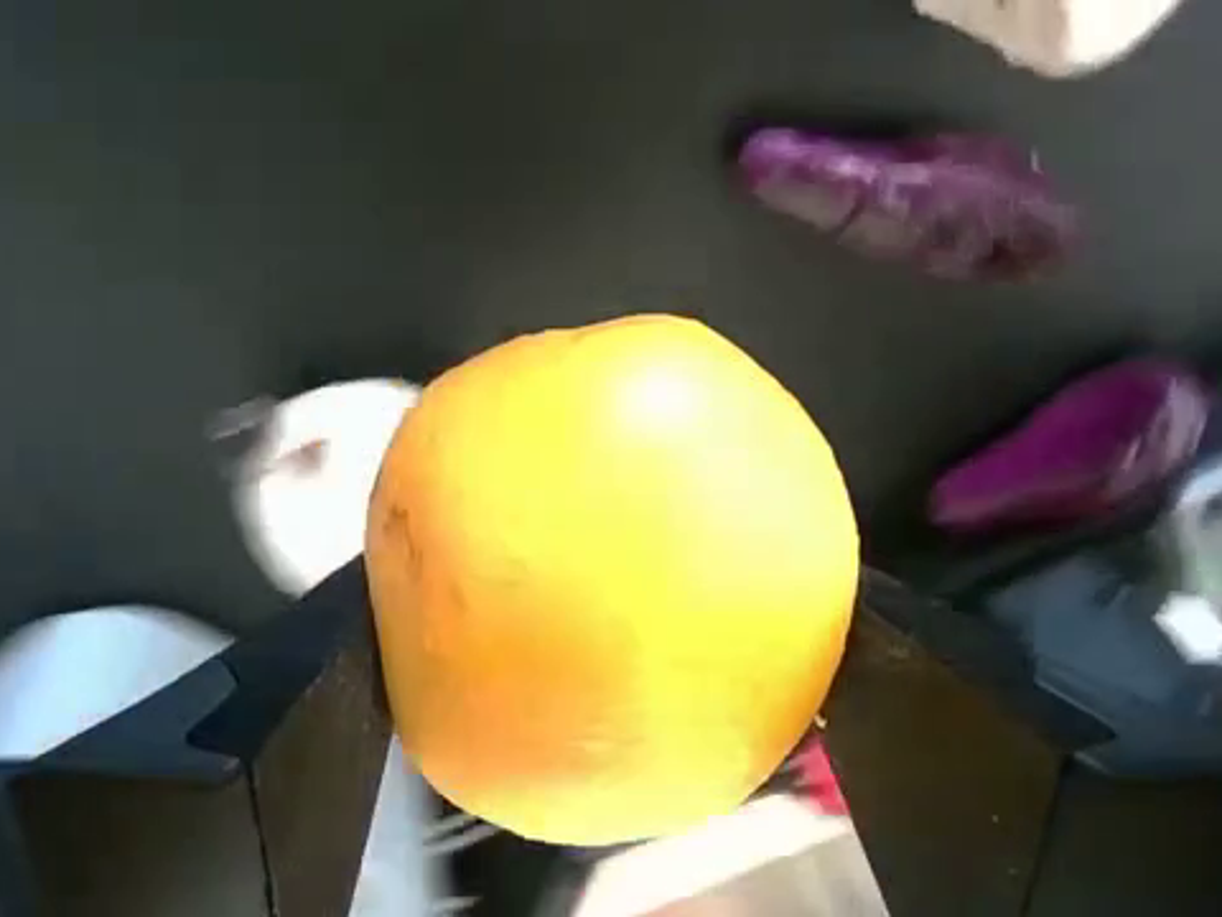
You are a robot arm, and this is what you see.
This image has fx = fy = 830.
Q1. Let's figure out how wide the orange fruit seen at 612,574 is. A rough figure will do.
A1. about 2in

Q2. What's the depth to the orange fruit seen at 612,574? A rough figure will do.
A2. about 3in

